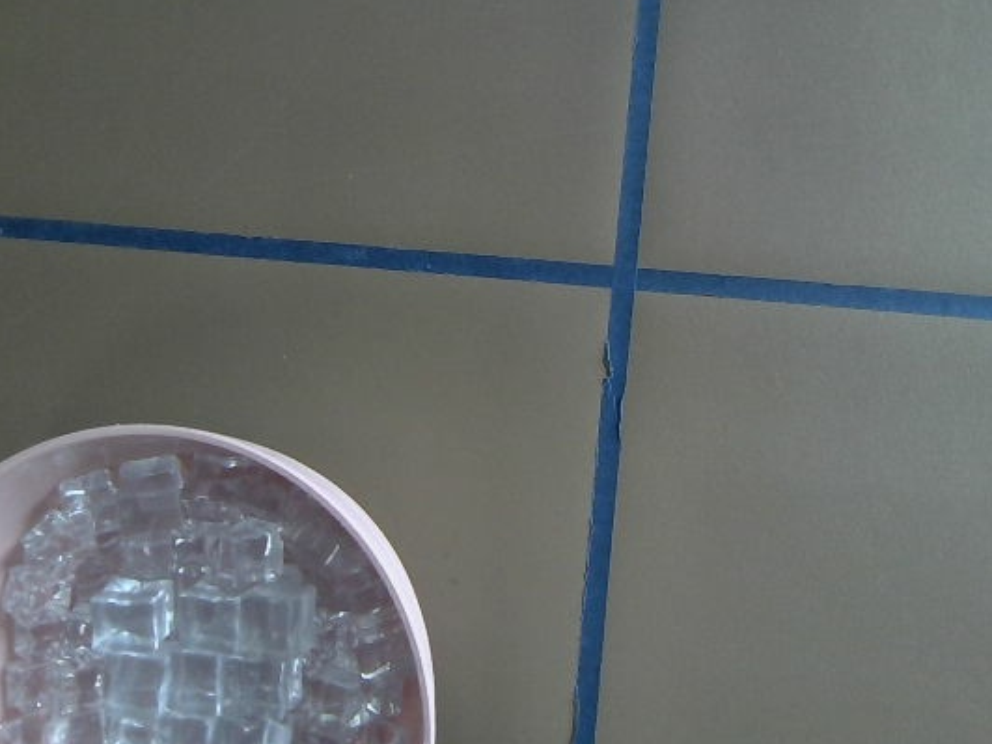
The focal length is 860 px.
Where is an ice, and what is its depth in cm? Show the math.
Pixel: (131, 610)
Opposite edges: (92, 615), (174, 615)
Size in the image = 174 − 92 = 82 px
Real size ≈ 3.1 cm
Distance = focal length × real size / size in the image = 860 × 3.1 / 82 = 32.5 cm
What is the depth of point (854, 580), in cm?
37.3
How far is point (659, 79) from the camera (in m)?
0.39
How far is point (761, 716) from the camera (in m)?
0.37
